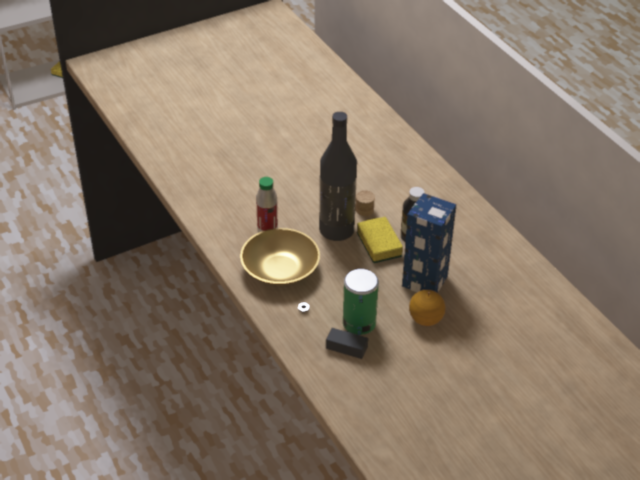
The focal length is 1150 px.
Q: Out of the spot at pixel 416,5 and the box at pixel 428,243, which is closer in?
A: the box at pixel 428,243
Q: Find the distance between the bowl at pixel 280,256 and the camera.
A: about 2.38 metres
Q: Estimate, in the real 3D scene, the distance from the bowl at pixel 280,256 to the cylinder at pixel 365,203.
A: about 0.22 metres
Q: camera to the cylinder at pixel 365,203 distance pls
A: about 2.46 metres
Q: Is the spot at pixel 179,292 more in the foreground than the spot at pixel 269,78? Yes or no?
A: no
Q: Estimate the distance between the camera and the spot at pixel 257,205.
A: about 2.39 metres
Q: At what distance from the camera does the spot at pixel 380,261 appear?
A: about 2.38 metres
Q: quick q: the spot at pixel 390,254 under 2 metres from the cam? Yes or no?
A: no
